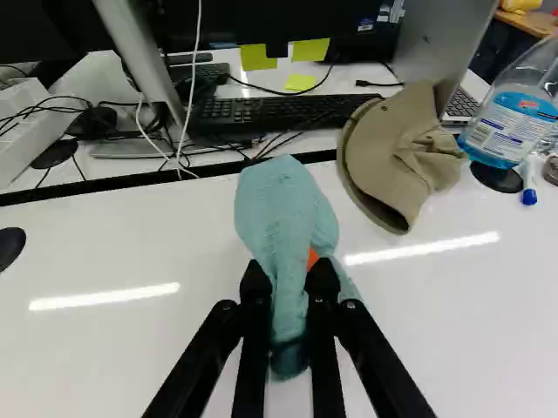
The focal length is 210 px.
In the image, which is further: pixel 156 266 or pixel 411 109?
pixel 411 109

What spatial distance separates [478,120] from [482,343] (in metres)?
0.354

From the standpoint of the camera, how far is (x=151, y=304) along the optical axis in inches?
9.60

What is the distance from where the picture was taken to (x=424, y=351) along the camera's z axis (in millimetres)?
218

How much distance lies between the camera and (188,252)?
284mm

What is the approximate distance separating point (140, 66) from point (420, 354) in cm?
50.4

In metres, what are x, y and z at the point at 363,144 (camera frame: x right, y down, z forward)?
(0.143, -0.134, 0.389)

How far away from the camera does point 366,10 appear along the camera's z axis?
0.365m

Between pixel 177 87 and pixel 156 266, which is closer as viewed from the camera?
pixel 156 266

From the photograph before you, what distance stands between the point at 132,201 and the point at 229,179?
157 mm

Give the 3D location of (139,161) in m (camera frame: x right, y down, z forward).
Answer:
(-0.273, -0.102, 0.383)

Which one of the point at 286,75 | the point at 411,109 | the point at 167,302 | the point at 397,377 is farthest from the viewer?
the point at 286,75

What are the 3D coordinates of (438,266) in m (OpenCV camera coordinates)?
(0.202, 0.066, 0.274)

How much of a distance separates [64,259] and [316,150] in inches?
16.77

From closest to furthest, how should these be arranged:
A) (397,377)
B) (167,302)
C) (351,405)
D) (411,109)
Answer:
(397,377), (351,405), (167,302), (411,109)

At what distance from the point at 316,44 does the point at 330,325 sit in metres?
0.517

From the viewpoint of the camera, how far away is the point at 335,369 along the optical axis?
9.0 cm

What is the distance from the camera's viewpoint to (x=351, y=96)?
47.7 centimetres

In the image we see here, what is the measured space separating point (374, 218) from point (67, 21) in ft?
1.847

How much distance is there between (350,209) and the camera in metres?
0.329

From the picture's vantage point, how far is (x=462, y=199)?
13.29 inches

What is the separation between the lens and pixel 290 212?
0.403 ft

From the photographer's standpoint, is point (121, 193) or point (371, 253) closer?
point (371, 253)
